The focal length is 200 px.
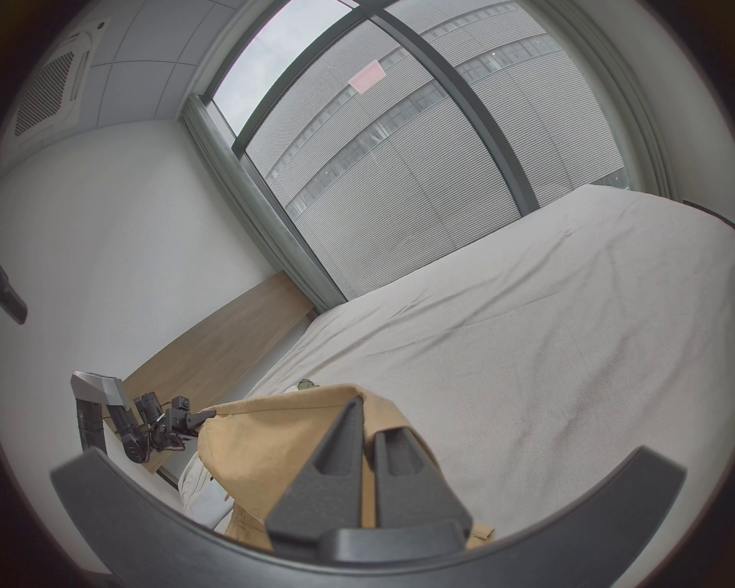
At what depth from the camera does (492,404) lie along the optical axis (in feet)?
0.827

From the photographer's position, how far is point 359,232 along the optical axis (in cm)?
134.9

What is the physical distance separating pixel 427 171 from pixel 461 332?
1006 mm

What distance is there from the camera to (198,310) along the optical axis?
96.7 centimetres

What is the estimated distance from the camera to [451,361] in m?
0.390

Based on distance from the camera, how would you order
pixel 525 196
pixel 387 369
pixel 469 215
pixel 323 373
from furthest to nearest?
pixel 469 215, pixel 525 196, pixel 323 373, pixel 387 369

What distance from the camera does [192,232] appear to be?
107.1 cm

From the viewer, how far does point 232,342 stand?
1.006 meters

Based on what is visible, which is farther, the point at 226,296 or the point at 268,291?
the point at 268,291

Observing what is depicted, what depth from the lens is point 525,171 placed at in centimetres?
73.8

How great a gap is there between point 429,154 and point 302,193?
0.932 m

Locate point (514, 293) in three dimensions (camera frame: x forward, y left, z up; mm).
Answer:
(428, -373, 4)

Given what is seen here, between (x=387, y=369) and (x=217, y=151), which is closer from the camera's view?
(x=387, y=369)

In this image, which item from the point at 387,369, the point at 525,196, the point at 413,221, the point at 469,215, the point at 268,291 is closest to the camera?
the point at 387,369

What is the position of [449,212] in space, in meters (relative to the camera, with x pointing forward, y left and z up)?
(1.086, -0.498, 0.493)

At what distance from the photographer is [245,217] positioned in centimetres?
136.3

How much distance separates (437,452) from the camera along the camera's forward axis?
239mm

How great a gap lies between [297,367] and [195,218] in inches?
51.71

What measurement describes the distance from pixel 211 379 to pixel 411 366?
1034 mm

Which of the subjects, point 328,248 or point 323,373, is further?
point 328,248

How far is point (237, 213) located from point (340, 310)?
117.2cm

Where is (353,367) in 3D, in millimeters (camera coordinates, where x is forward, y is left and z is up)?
(606, 41, -231)

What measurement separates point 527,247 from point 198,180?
220.7cm
